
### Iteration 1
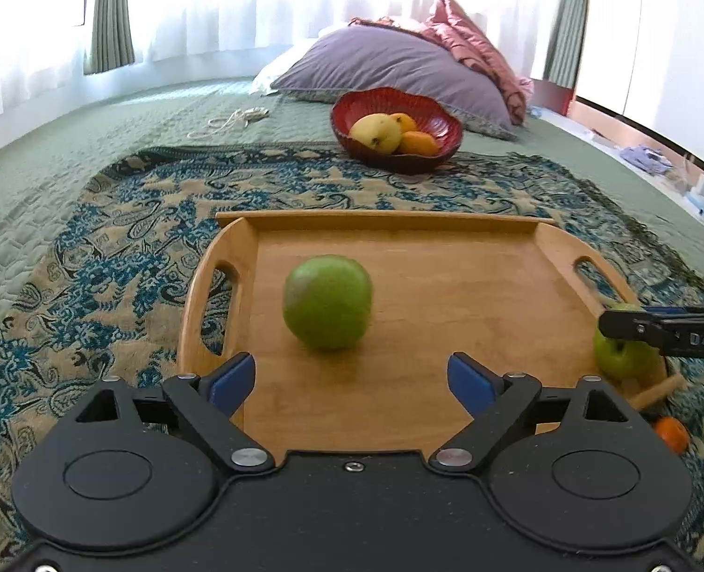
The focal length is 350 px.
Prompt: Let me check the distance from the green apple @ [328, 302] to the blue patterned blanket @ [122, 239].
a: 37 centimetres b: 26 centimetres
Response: b: 26 centimetres

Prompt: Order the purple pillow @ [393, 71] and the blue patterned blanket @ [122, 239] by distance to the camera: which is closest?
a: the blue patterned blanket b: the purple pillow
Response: a: the blue patterned blanket

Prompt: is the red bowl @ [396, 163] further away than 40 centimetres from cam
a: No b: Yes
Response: b: Yes

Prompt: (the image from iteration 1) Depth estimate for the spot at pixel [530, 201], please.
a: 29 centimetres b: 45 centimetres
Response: b: 45 centimetres


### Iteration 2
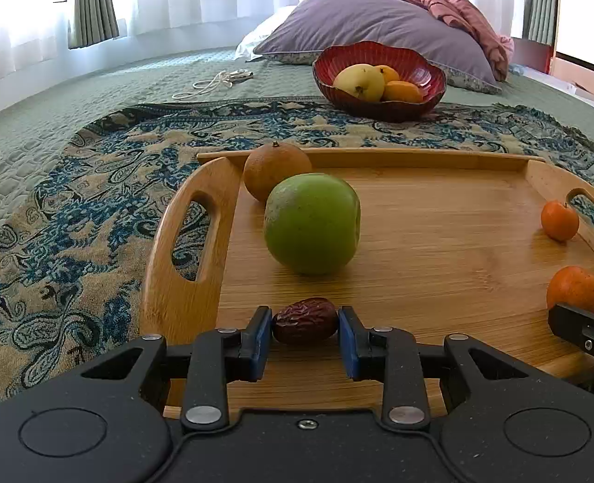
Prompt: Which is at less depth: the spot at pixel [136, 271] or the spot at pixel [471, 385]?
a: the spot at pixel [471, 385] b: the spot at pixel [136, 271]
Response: a: the spot at pixel [471, 385]

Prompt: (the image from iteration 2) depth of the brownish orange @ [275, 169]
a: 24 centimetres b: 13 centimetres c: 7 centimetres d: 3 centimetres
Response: a: 24 centimetres

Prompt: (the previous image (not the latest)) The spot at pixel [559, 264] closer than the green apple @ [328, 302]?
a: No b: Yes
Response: a: No

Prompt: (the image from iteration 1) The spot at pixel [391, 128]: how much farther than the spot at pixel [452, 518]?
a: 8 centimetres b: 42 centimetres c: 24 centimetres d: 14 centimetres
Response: b: 42 centimetres

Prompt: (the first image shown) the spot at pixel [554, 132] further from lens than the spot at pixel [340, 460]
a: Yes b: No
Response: a: Yes

